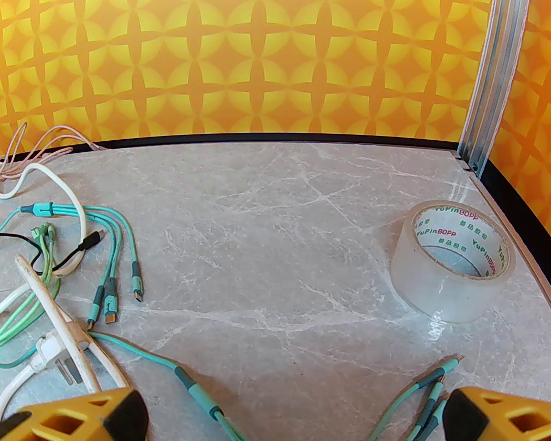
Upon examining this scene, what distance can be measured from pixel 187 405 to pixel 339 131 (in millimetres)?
379

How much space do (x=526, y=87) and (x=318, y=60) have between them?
10.82 inches

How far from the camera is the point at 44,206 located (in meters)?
0.283

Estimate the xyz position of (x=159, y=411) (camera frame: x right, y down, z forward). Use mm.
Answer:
(-68, 110, 173)

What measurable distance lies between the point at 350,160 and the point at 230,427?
0.306 m

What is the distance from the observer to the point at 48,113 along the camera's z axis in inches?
15.76

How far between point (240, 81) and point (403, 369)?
1.169 ft

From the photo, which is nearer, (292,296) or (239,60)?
(292,296)

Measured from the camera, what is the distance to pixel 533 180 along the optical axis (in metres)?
0.344

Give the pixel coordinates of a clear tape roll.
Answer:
(451, 260)

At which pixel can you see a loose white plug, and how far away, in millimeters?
(55,352), 163 millimeters

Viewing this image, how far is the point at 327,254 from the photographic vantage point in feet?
0.902

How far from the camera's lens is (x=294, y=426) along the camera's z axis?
0.562ft

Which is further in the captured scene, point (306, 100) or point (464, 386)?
point (306, 100)

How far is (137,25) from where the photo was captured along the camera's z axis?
1.137 feet

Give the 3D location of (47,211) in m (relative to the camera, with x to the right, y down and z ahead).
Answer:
(-0.221, -0.009, 0.285)

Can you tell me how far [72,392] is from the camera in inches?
6.82

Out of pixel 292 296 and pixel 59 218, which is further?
pixel 59 218

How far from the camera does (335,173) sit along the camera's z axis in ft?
1.201
